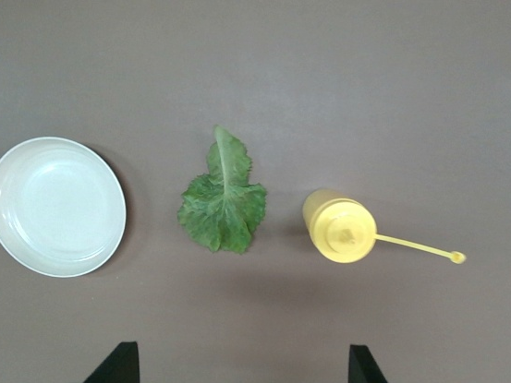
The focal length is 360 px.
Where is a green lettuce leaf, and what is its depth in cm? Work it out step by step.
Pixel: (223, 204)
Edge pixels: (203, 246), (248, 155)
Span in pixels = √((248 − 203)² + (246 − 155)²) = 102 px
True span ≈ 14.4 cm
Distance = focal length × true span / span in pixels = 360 × 14.4 / 102 = 50.8 cm
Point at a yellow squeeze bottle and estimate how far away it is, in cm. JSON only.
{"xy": [340, 229], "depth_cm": 34.3}
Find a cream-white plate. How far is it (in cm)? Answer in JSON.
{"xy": [56, 208], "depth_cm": 51.4}
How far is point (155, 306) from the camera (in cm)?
54.3
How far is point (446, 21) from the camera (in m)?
0.464
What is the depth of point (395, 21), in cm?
46.6
